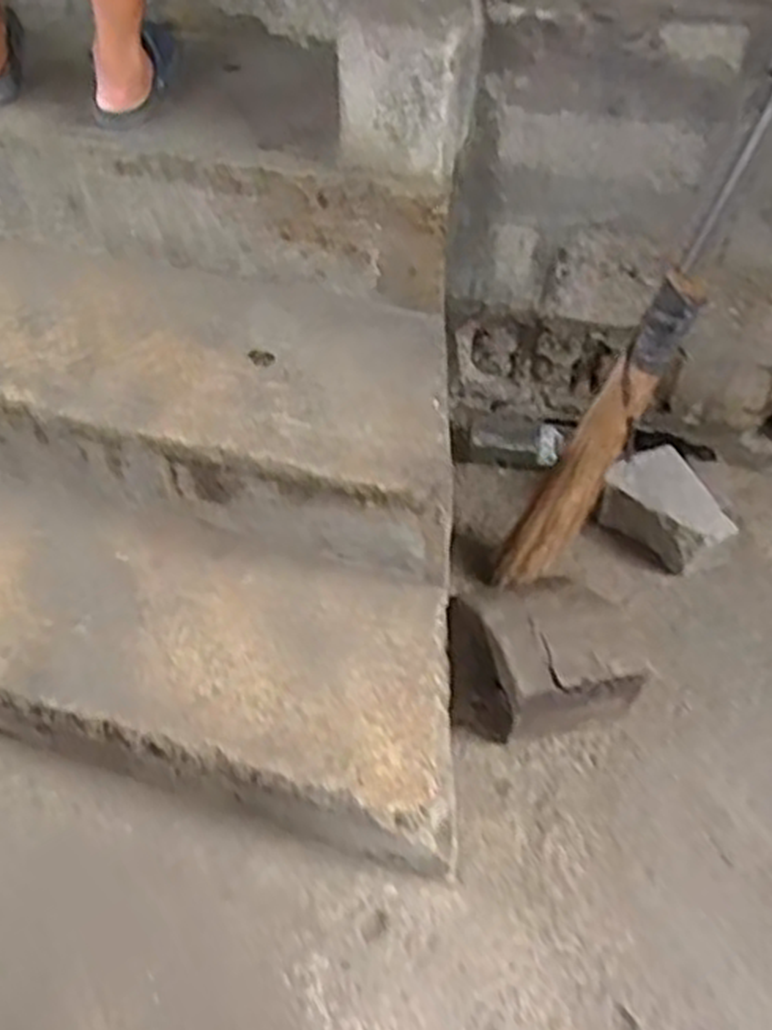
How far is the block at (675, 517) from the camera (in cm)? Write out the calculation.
Opposite edges: (612, 467), (725, 550)
Actual size ≈ 23.9 cm
Size in pixels = √((725 − 612)² + (550 − 467)²) = 140 px
Focal length ≈ 900 px
Distance = focal length × actual size ÷ size in pixels = 900 × 23.9 ÷ 140 = 153.6 cm
